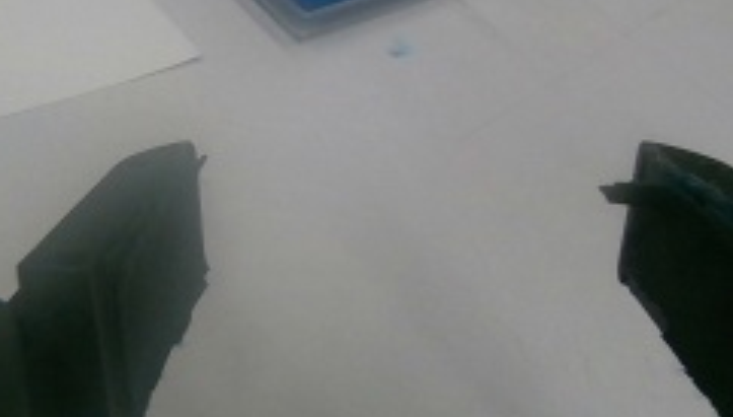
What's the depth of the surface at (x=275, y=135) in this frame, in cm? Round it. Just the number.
21
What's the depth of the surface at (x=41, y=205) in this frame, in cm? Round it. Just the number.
18
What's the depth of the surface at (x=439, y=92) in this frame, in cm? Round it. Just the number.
25
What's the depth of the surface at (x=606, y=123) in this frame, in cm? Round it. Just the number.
27
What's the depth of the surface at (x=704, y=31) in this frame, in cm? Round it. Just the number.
34
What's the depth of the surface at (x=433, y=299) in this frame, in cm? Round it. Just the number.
19
